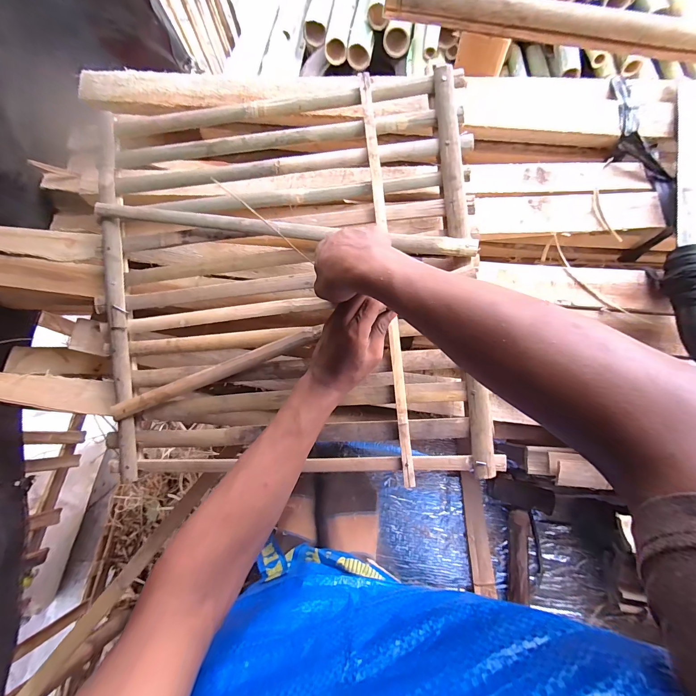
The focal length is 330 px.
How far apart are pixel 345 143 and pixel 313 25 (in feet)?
4.67

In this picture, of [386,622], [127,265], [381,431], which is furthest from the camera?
[127,265]

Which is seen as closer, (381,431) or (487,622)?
(487,622)

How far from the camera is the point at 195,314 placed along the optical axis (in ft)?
1.42

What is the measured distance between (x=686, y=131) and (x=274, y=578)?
0.74 metres

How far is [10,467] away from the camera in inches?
21.10

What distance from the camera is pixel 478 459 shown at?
0.38 metres

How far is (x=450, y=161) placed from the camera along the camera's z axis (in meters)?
0.40

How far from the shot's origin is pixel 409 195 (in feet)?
1.49

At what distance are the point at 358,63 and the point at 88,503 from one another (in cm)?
187.5

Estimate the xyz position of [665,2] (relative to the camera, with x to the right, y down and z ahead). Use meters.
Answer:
(1.015, -1.107, 1.041)

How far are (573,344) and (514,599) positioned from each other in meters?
0.44

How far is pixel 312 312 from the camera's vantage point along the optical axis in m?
0.43

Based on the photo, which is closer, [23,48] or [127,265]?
[127,265]

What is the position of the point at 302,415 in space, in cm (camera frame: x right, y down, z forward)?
(-4.8, 7.1, 34.1)

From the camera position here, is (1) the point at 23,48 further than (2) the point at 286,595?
Yes

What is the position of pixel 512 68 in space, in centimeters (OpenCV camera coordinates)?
(63.4, -108.0, 125.6)

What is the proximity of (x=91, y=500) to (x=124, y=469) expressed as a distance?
92.8 centimetres

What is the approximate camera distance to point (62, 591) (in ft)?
3.35

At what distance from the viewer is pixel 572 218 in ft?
1.36

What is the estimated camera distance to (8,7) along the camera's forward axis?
0.46 meters

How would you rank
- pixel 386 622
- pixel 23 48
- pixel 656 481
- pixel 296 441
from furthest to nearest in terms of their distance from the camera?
1. pixel 23 48
2. pixel 296 441
3. pixel 386 622
4. pixel 656 481

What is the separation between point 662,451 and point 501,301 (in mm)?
100
